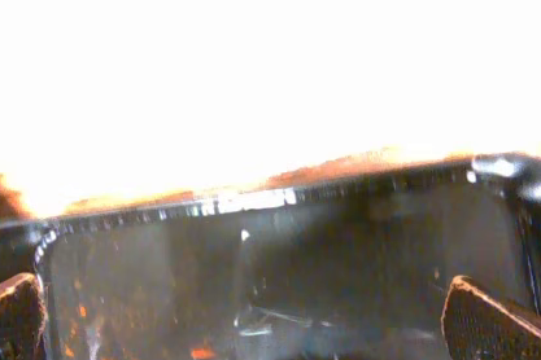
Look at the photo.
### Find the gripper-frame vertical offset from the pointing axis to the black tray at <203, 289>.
down 0.041m

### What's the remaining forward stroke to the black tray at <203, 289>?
0.046m

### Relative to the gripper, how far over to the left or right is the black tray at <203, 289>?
left 0.014m

